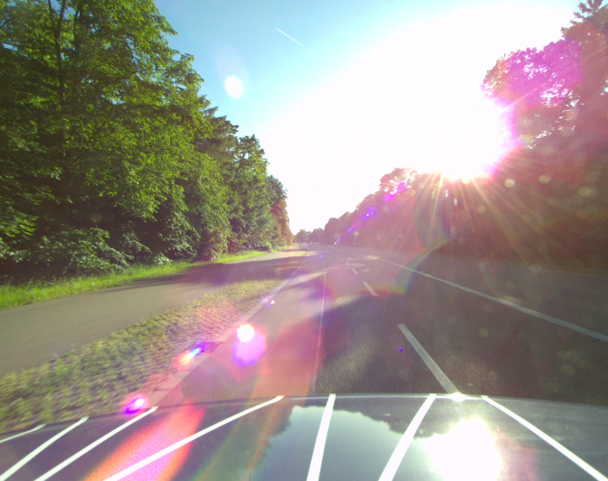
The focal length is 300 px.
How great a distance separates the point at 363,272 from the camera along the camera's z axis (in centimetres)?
1571

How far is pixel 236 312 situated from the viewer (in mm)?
7533

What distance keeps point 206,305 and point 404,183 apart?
6213 cm

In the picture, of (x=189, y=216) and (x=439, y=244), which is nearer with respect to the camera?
(x=189, y=216)

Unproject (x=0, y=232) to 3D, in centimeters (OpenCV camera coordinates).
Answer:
(-784, -18, 861)

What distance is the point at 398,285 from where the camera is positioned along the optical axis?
35.4 feet

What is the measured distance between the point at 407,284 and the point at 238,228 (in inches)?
1013

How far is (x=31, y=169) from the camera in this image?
31.5ft

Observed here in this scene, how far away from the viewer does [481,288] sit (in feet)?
31.0

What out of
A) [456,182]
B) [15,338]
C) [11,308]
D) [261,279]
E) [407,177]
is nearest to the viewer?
[15,338]

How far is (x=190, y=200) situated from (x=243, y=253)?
14639mm

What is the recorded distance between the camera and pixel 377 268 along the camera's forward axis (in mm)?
17148

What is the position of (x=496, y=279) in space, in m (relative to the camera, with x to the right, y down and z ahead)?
(7.95, 1.59, 11.42)

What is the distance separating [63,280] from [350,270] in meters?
12.5

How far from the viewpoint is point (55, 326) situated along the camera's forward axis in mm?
6630

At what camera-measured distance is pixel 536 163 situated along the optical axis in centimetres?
2033

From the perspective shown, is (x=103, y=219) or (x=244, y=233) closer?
(x=103, y=219)

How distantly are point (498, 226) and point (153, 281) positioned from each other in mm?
24475

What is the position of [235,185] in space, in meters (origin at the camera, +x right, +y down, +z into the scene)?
(-8.69, -7.20, 40.10)

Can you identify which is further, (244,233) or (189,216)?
(244,233)

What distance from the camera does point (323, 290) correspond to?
402 inches

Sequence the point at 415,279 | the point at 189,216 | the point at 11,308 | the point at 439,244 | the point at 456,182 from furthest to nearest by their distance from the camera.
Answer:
the point at 439,244, the point at 456,182, the point at 189,216, the point at 415,279, the point at 11,308

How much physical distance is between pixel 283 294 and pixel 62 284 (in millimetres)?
8021
